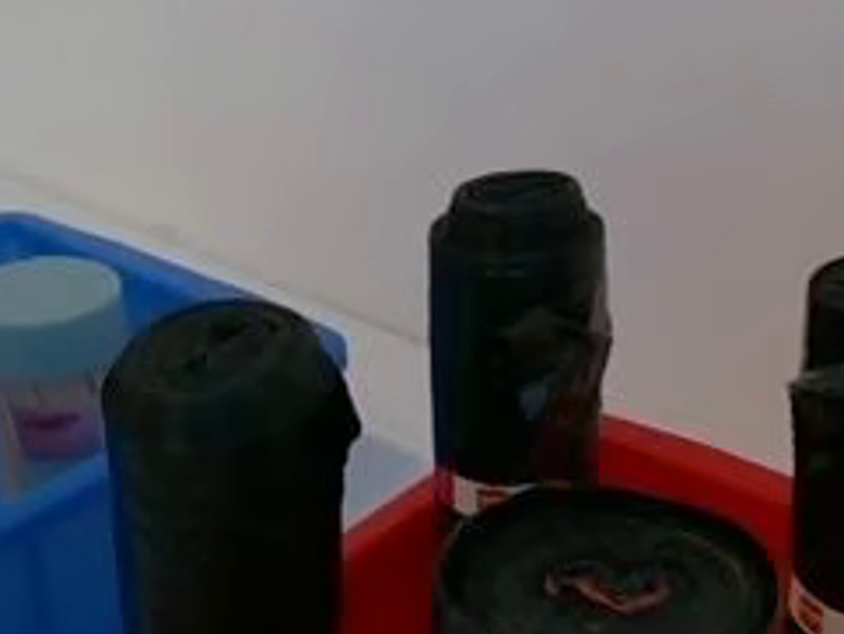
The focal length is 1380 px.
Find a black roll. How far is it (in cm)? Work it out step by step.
Position in the image: (516, 246)
Opposite edges: (432, 334), (607, 327)
Span in pixels = sqrt((607 - 432)^2 + (334 - 327)^2) = 175 px
Physical span ≈ 4.0 cm
Depth = focal length * physical span / span in pixels = 1380 * 4.0 / 175 = 31.5 cm
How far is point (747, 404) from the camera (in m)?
0.500
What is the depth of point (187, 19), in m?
0.600
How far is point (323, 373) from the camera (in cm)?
23.7
